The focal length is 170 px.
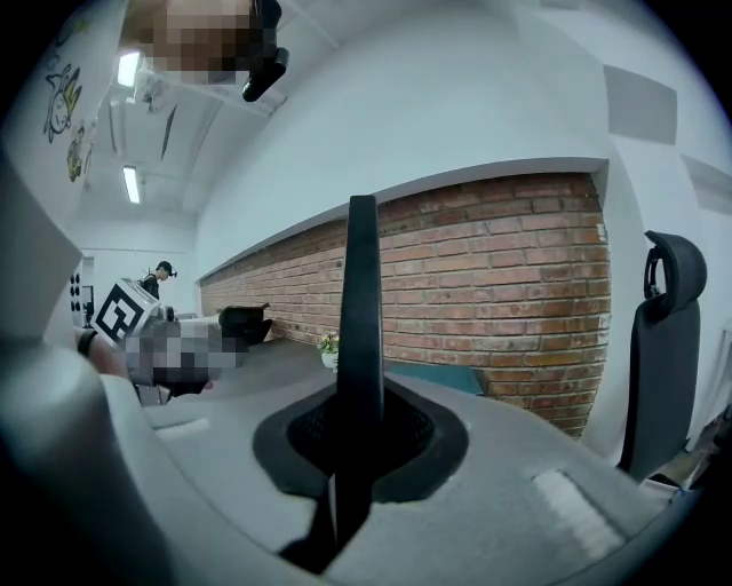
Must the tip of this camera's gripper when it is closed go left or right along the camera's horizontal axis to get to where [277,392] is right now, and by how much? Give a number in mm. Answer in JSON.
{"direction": "left", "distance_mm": 278}

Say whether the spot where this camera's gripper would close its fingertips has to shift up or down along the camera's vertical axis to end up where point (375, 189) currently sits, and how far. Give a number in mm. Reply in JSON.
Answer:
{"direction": "up", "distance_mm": 403}

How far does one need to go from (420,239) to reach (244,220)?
135.6 centimetres

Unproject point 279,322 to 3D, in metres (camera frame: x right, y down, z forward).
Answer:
(-0.615, 0.256, 1.140)

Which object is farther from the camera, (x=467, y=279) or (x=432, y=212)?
(x=432, y=212)

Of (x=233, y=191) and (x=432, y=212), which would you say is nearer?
(x=432, y=212)

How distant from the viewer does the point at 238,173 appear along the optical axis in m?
1.33

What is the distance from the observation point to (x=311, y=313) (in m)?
0.95

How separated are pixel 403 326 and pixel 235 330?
3.018 ft

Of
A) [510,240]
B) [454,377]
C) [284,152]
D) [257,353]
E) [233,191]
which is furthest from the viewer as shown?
[233,191]

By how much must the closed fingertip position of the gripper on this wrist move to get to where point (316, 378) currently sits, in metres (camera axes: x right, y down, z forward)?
(-0.173, 0.278, 0.460)

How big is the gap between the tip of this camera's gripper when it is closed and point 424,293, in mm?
574

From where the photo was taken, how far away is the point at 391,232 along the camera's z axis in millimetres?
695

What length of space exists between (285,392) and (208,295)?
3.21 metres

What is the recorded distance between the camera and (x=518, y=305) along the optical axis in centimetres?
46.4

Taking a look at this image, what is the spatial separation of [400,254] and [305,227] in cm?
52.5

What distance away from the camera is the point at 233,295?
165.4cm

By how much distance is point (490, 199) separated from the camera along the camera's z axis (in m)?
0.49

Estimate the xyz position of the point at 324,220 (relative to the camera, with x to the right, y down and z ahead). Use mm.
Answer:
(-204, -319, 796)

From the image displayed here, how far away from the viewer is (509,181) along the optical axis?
450mm

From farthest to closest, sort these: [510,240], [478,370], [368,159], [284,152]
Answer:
[284,152]
[368,159]
[478,370]
[510,240]

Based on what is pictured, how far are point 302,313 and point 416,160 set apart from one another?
3.114 feet

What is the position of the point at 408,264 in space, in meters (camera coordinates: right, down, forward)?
(0.166, -0.083, 0.663)

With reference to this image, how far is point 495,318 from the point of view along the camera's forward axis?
19.81 inches

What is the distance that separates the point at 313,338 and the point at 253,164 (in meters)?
1.50

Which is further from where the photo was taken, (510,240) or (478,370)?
(478,370)

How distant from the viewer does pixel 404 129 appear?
50.6 centimetres
